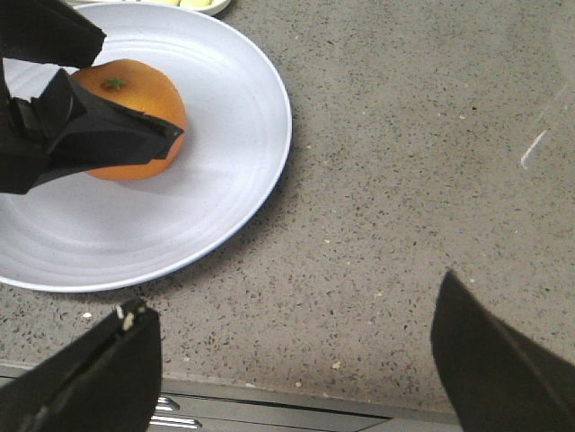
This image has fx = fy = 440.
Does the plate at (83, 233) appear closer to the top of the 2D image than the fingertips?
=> Yep.
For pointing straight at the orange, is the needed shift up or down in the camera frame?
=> It's up.
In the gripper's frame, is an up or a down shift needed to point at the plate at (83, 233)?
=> You'd move down.
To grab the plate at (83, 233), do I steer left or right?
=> Easy: left.
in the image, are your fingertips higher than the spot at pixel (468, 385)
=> Yep.
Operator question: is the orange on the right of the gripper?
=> Nope.
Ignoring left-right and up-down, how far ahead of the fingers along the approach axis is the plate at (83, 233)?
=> Roughly 142 mm ahead of the tips.
